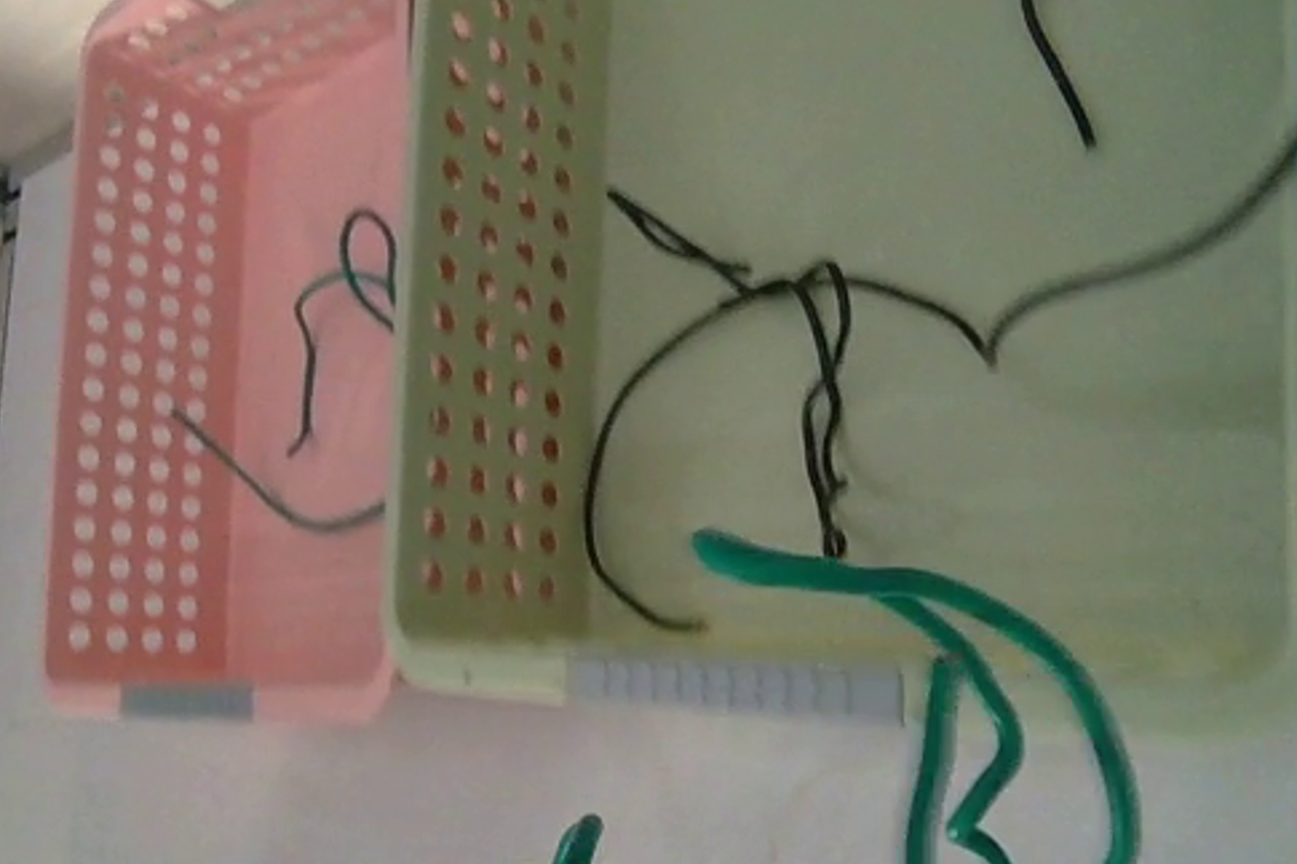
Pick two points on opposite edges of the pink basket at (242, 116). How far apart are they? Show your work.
Actual span ≈ 12.2 cm
Edges: (67, 303), (361, 312)
Span in pixels = √((361 - 67)² + (312 - 303)²) = 294 px
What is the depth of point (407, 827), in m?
0.392
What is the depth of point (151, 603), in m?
0.445
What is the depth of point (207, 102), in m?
0.481
